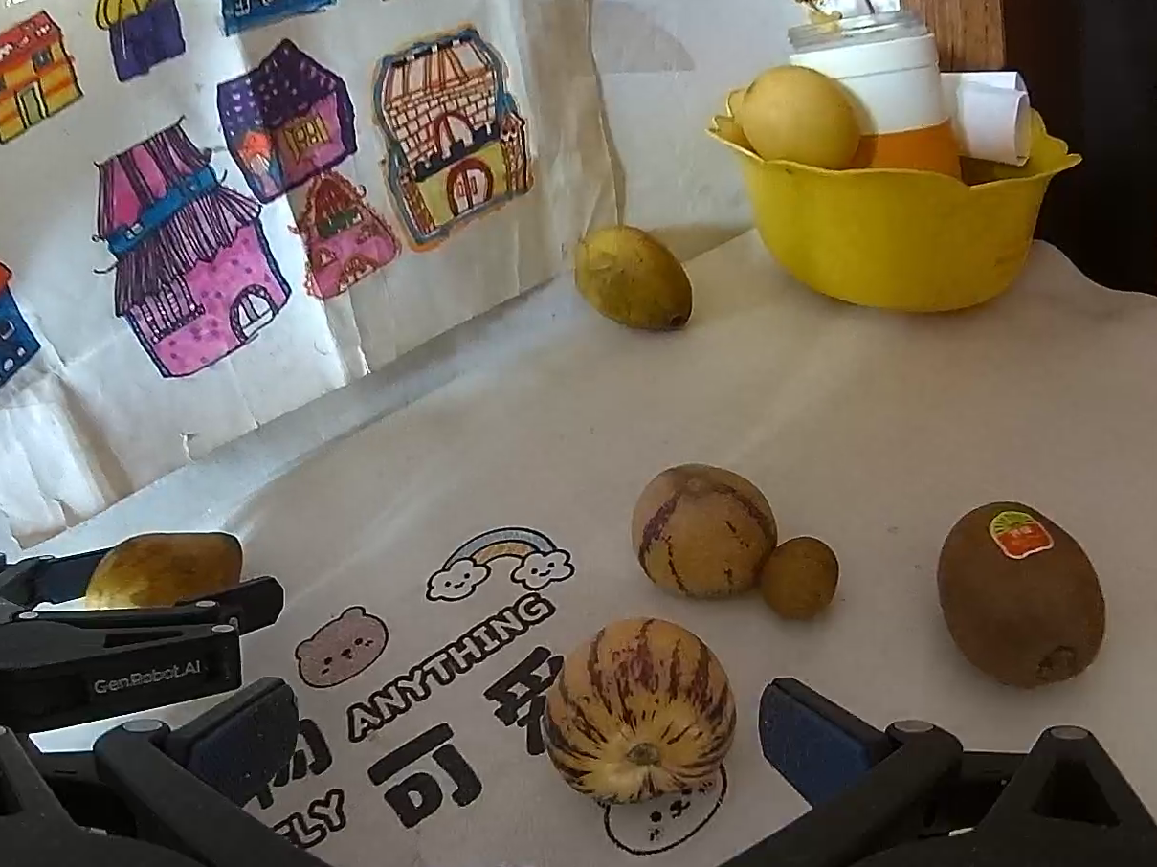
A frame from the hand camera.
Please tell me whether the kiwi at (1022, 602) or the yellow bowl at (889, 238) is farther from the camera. the yellow bowl
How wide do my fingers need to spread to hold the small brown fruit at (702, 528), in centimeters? around 5.0 centimeters
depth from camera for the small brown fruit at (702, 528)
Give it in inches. around 9.1 inches
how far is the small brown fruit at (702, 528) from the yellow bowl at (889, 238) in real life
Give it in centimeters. around 19.6 centimeters
